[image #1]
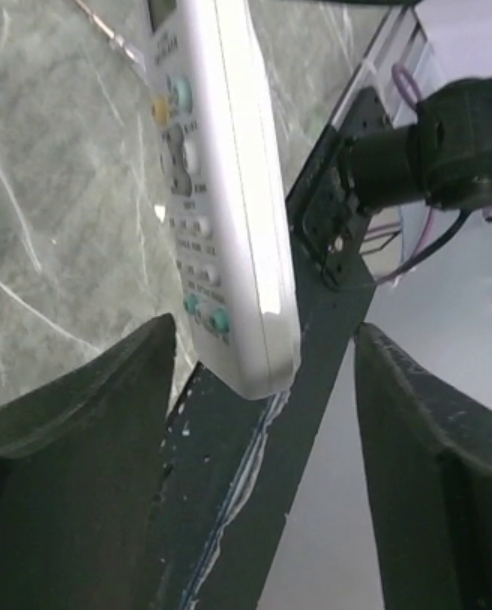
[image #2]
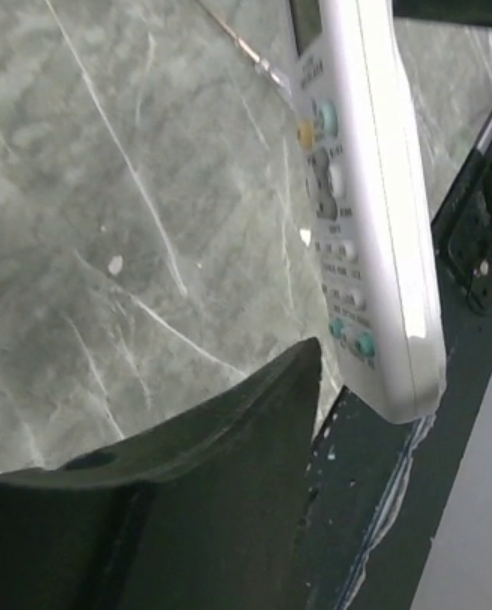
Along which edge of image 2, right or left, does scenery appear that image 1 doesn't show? Left
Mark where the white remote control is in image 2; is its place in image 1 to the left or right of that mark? Left
